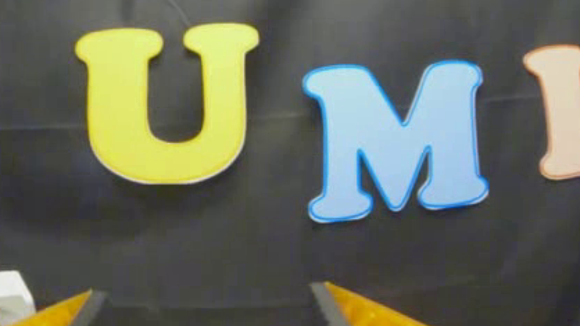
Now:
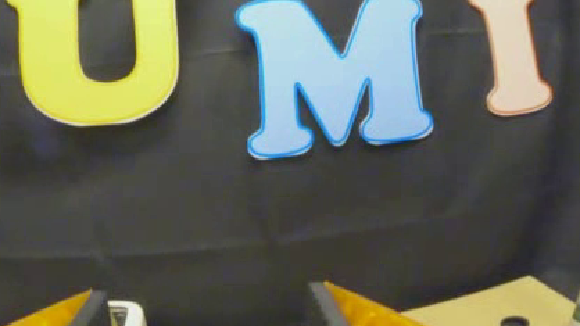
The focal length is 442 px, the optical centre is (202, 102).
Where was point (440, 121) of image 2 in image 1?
[495, 186]
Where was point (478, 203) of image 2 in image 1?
[526, 263]
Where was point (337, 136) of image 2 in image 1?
[396, 202]
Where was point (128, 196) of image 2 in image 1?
[189, 251]
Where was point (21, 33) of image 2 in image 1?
[90, 89]
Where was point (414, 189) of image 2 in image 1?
[466, 250]
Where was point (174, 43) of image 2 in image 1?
[241, 107]
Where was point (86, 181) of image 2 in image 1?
[148, 235]
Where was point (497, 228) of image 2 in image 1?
[543, 287]
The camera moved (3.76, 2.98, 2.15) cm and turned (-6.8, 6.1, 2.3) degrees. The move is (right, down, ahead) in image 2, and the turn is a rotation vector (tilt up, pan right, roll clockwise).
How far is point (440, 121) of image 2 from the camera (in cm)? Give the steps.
In image 1: (495, 186)
Lens distortion: too large to triangulate
Depth ≈ 77.8 cm
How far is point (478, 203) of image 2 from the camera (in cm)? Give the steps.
In image 1: (526, 263)
Lens distortion: too large to triangulate
Depth ≈ 76.1 cm
